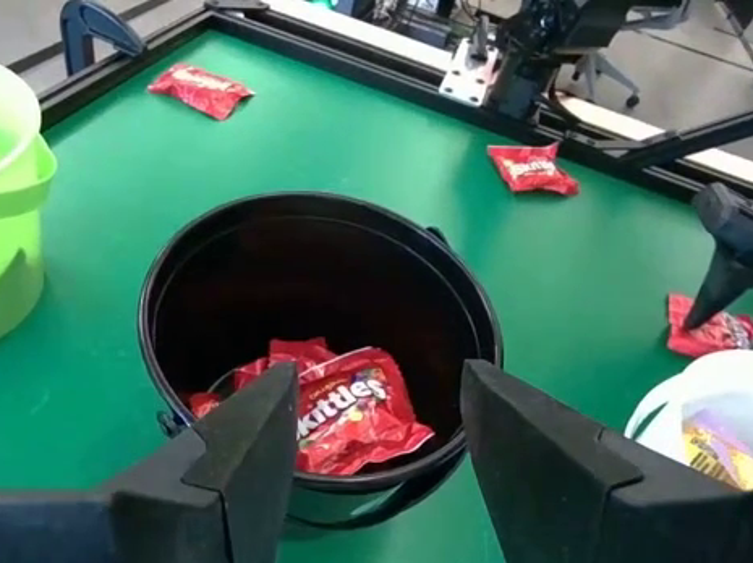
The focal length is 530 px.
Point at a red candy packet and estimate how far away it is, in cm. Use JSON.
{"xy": [190, 83], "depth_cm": 51.3}
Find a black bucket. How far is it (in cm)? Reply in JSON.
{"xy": [297, 266], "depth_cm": 27.5}
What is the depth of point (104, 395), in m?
0.29
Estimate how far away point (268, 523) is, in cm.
7.8
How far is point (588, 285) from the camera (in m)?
0.44
